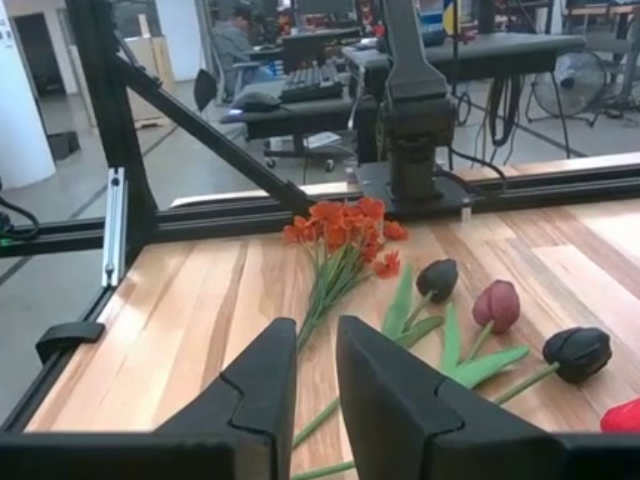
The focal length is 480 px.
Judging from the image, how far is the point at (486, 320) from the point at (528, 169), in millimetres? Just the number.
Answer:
442
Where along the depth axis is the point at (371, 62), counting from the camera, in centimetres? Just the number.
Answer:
103.5
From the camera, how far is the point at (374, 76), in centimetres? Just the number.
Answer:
100.3
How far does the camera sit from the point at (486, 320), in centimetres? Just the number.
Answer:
39.5
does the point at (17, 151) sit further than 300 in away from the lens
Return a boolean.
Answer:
False
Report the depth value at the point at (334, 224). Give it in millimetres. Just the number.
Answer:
502
